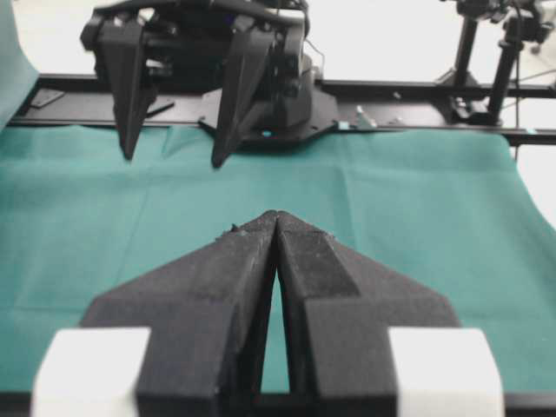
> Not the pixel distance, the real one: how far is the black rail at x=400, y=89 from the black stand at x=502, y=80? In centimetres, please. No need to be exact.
14 centimetres.
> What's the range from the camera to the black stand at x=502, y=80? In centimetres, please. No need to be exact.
75 centimetres.
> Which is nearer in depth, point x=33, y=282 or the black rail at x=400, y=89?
Point x=33, y=282.
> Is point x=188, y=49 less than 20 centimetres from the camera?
Nope.
